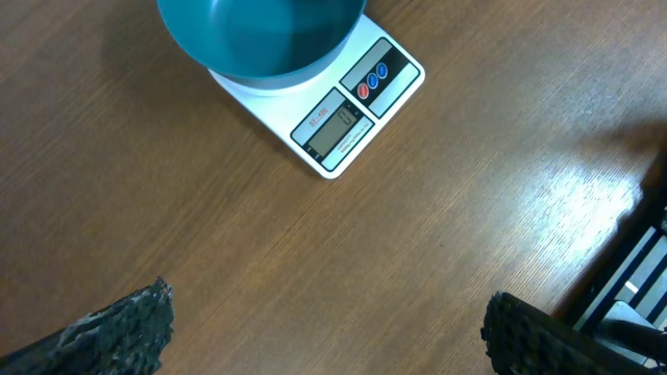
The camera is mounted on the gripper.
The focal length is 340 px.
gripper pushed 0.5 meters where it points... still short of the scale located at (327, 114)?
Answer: Nope
